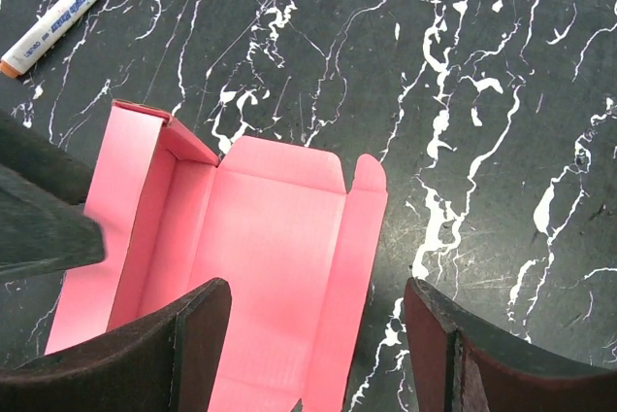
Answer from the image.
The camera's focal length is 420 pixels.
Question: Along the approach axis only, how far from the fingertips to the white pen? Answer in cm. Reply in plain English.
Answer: The white pen lies ahead of the gripper tips, along the gripper axis, by 17.9 cm.

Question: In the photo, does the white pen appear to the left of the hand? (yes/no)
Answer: yes

